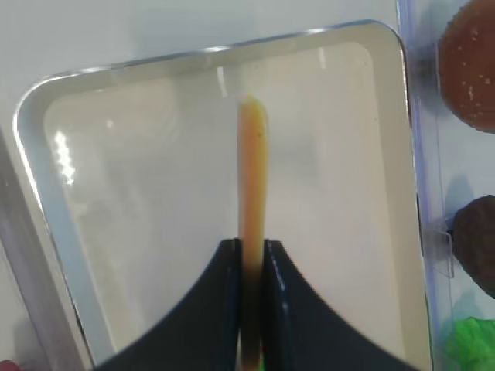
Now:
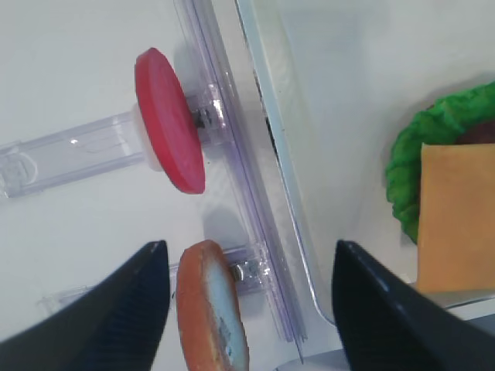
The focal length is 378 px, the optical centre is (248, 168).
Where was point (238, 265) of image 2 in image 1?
out of view
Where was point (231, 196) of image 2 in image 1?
out of view
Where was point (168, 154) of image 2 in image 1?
out of view
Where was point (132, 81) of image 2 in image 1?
out of view
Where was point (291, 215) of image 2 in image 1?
out of view
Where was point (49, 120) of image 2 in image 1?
out of view
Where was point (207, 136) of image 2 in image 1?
out of view
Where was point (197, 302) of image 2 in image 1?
out of view
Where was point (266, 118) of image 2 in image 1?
out of view
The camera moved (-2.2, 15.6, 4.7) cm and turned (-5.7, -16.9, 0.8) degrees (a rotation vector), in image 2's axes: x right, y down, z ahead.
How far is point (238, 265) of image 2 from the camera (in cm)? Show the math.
Match in image 1: out of view, so can't triangulate
Depth by eye ≈ 28.0 cm
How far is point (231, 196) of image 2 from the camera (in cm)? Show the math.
Match in image 1: out of view, so can't triangulate
Depth by eye ≈ 26.7 cm
